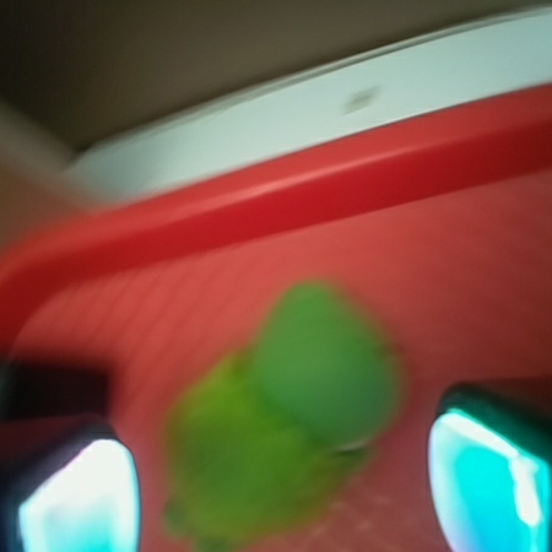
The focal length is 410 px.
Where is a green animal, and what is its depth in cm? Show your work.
Location: (285, 411)
Edge pixels: (173, 531), (378, 331)
Size in pixels = sqrt((378 - 173)^2 + (531 - 331)^2) = 286 px
Physical size: about 8.2 cm
Distance from the camera = focal length * physical size / size in pixels = 410 * 8.2 / 286 = 11.8 cm
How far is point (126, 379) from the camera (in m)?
0.12
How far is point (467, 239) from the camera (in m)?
0.11
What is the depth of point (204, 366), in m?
0.12
